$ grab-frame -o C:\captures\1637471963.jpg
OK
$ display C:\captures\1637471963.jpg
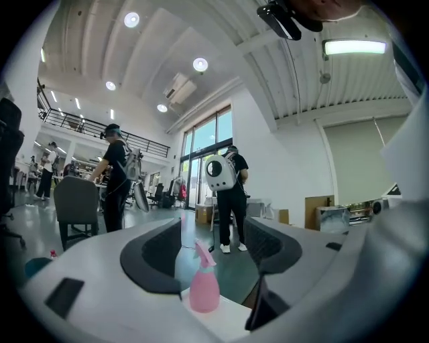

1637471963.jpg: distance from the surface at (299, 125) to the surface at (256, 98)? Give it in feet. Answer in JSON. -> {"value_ft": 4.4}
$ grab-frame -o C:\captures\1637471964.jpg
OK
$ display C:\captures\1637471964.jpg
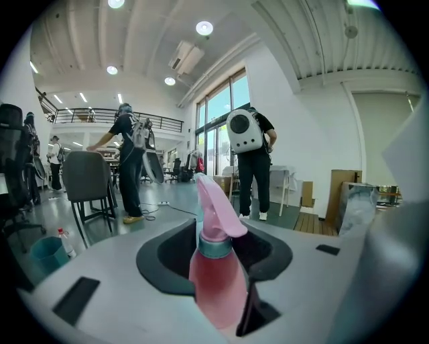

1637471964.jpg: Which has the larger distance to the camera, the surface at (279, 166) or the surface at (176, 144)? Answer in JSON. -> {"value": "surface at (176, 144)"}
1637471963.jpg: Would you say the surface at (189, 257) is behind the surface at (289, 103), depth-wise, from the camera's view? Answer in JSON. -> {"value": false}
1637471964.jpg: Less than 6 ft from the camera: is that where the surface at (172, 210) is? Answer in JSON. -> {"value": true}
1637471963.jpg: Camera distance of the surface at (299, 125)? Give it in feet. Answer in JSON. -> {"value_ft": 6.0}
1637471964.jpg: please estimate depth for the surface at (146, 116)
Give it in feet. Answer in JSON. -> {"value_ft": 14.4}
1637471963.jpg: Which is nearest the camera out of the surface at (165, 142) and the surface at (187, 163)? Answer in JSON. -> {"value": "surface at (187, 163)"}
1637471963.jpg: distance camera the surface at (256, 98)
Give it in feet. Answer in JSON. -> {"value_ft": 4.8}
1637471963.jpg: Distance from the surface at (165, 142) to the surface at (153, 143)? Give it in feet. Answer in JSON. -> {"value_ft": 2.4}
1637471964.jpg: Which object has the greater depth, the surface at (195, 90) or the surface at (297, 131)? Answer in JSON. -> {"value": "surface at (195, 90)"}
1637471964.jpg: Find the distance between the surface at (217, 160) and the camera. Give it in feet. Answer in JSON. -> {"value_ft": 13.2}
